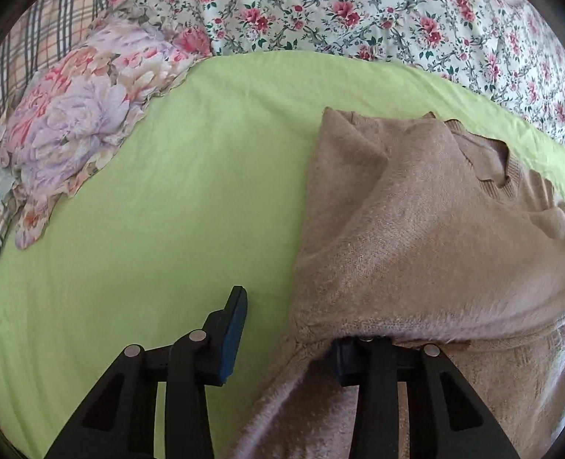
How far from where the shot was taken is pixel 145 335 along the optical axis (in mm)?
120

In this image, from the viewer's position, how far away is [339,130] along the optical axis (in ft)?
0.556

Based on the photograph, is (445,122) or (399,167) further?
(445,122)

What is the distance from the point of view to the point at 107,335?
117 mm

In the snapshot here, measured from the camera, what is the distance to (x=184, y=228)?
0.533ft

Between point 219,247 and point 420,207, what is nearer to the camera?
point 420,207

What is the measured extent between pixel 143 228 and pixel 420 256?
7.74 inches

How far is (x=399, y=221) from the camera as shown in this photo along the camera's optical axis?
0.097 meters

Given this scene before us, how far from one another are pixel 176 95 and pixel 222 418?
375 millimetres

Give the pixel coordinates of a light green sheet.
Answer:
[175,193]

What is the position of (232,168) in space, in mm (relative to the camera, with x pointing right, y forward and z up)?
(-43, 188, 53)

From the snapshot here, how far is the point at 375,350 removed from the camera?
2.58 inches

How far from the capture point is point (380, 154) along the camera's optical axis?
0.154m

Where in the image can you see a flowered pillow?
(76, 127)

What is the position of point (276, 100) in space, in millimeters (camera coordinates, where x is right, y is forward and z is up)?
(-7, 233, 150)

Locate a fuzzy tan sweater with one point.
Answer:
(414, 222)

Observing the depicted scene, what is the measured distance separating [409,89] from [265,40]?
24.3 centimetres

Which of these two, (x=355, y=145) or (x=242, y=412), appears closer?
(x=242, y=412)

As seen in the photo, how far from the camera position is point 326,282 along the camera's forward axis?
0.094 meters

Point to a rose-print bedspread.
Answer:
[360,20]

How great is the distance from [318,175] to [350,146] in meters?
0.039
